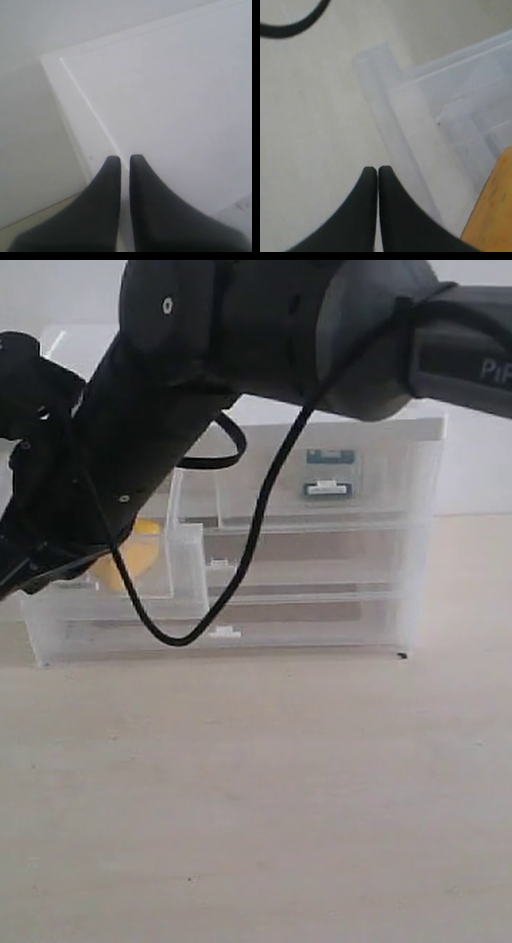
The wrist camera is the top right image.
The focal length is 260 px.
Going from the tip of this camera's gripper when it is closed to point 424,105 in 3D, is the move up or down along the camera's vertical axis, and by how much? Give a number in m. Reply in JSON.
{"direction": "up", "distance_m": 0.053}

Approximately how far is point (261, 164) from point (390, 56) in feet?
0.691

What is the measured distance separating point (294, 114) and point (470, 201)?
0.766 ft

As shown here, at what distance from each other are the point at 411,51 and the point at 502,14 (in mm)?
151

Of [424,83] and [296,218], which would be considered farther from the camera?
[424,83]

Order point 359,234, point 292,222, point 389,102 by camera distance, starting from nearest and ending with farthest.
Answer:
point 359,234 < point 292,222 < point 389,102

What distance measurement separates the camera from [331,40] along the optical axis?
0.354 m

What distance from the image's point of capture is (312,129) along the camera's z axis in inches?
12.43

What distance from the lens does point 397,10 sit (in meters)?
0.374

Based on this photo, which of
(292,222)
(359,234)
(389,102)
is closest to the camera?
(359,234)

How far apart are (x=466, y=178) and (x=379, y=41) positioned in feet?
0.696

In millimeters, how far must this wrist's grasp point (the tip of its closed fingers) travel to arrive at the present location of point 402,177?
187

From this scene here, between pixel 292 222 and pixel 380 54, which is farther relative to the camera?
pixel 380 54

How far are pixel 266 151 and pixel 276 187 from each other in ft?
0.143

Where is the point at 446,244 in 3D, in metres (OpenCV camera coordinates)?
(0.014, 0.028, 0.064)

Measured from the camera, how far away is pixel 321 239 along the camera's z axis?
0.215ft

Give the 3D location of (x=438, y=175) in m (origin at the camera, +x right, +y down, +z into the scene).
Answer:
(0.061, 0.058, 0.307)

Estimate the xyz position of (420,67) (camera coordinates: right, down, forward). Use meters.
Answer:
(0.047, -0.079, 0.348)

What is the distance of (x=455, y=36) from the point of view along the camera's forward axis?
1.200ft

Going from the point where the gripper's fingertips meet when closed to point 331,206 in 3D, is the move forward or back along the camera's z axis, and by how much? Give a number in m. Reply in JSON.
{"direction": "forward", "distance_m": 0.169}

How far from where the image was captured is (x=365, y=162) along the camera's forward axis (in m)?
0.307

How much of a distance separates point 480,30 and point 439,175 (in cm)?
21.6

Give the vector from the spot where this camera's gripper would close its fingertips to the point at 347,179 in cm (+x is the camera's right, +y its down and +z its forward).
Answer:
(-4.1, 3.5, 17.9)

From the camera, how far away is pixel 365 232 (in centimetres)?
7.0

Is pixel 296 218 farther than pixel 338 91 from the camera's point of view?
No

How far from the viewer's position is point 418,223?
7.4 centimetres

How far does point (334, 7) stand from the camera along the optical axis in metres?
0.370
